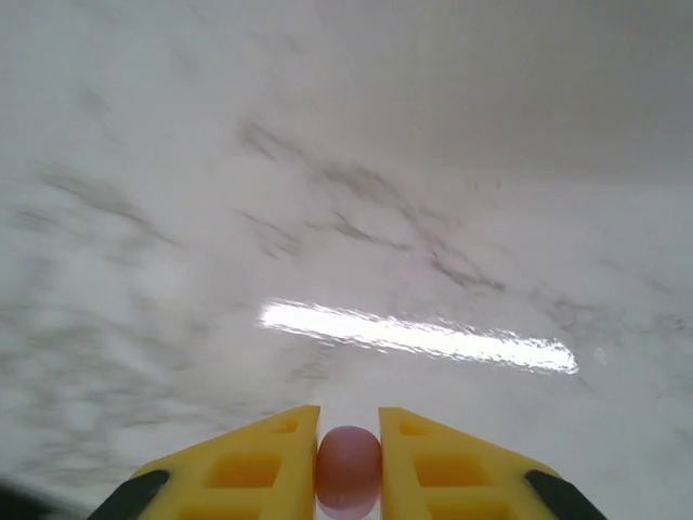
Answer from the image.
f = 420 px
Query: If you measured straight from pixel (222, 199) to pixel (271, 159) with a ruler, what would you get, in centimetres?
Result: ~3.2 centimetres
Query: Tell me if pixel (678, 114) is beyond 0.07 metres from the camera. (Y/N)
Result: Y
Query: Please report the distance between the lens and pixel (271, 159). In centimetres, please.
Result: That's 17.9 centimetres.
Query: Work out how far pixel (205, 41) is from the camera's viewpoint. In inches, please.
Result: That's 6.8 inches.
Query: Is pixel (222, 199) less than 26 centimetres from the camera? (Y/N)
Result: Y
